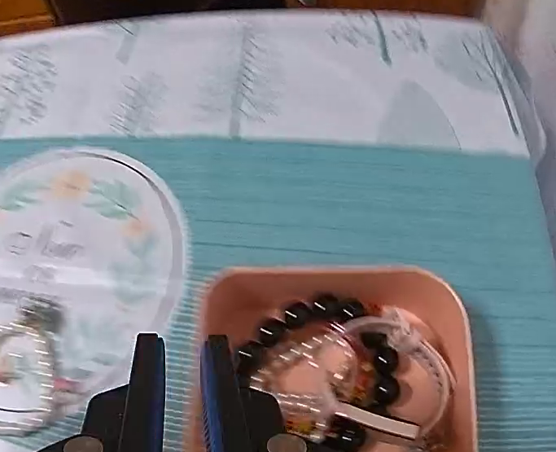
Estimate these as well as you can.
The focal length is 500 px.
Q: Find the distance between the spot at x=308, y=2 and the camera.
A) 71.4in
B) 34.2in
C) 148.9in
D) 16.4in
A: B) 34.2in
Q: How far does the spot at x=423, y=171 lie from the point of view of this shot?
A) 6.8in
B) 12.8in
C) 3.7in
D) 2.0in
A: B) 12.8in
Q: Distance between the spot at x=113, y=289 and the spot at x=423, y=171 please
A) 8.4in
B) 4.4in
C) 16.0in
D) 2.3in
A: A) 8.4in
Q: Report the depth difference of the spot at x=177, y=256 with respect to the spot at x=382, y=342.
A) 3.9in
B) 1.1in
C) 0.6in
D) 2.1in
A: D) 2.1in
Q: How far is the spot at x=177, y=256 from the spot at x=308, y=2?
A) 8.1in
B) 28.7in
C) 54.0in
D) 15.2in
A: B) 28.7in
Q: What is the distance between the camera and the spot at x=281, y=145?
A) 6.7in
B) 27.0in
C) 13.5in
A: C) 13.5in
Q: Guess how far the spot at x=464, y=222 is from the lens.
A) 108.4in
B) 11.9in
C) 51.9in
D) 24.8in
A: B) 11.9in
